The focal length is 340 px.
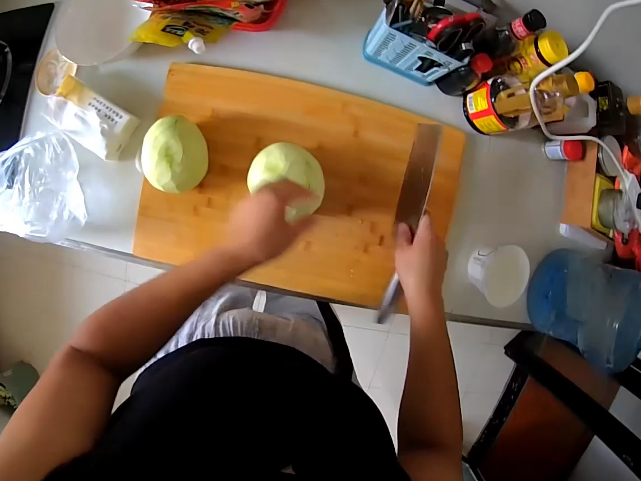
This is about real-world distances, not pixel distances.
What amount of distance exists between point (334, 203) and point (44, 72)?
63.7 centimetres

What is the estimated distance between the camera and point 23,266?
4.046 feet

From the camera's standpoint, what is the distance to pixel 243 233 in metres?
0.359

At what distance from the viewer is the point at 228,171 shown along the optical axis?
540 millimetres

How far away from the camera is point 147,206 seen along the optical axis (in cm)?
53.1

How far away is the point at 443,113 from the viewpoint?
62.5cm

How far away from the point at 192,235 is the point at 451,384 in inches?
18.19

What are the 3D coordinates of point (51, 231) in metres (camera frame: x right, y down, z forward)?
(-0.443, -0.016, 0.442)

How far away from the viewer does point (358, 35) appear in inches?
22.60

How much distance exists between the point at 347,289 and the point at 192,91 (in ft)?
1.437

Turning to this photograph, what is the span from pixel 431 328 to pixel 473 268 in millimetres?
260

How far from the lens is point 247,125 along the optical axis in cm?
53.3

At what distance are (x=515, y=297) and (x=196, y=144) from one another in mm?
637

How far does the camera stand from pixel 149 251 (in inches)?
21.33

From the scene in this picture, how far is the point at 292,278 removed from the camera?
0.590m

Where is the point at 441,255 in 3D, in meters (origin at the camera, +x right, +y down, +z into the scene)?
(0.164, 0.019, 0.444)

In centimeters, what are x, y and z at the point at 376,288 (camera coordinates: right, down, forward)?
(10.4, 8.8, 62.3)
